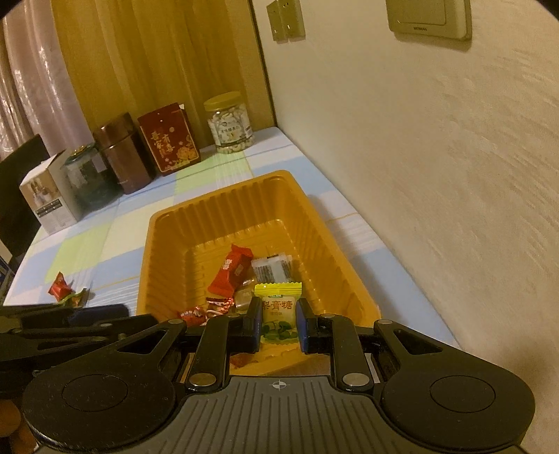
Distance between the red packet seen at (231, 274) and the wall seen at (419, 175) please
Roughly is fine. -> Around 9 in.
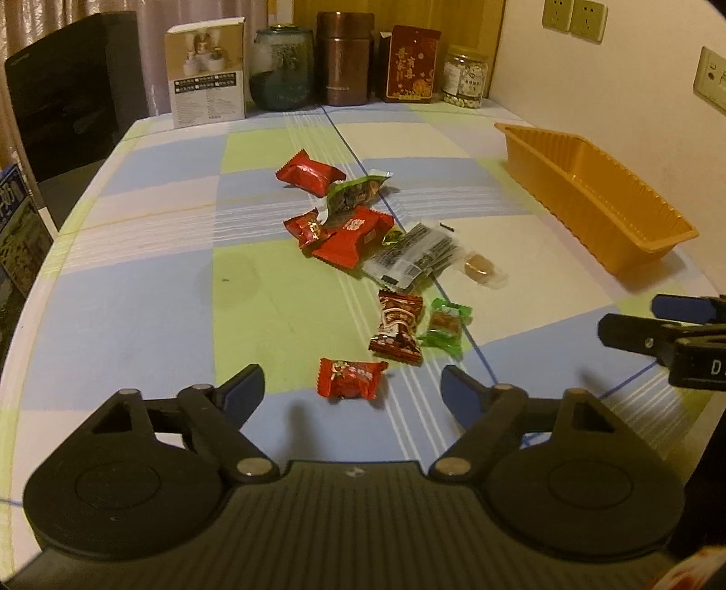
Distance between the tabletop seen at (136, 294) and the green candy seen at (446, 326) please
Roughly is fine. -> Around 10 in.
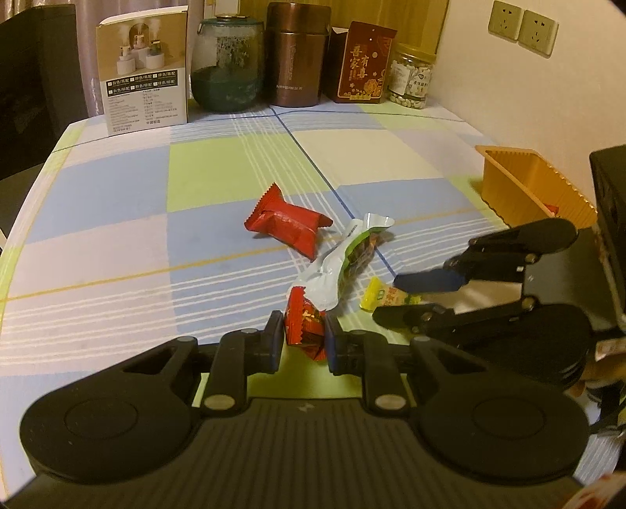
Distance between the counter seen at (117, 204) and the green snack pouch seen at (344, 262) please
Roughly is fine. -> Around 9 in.
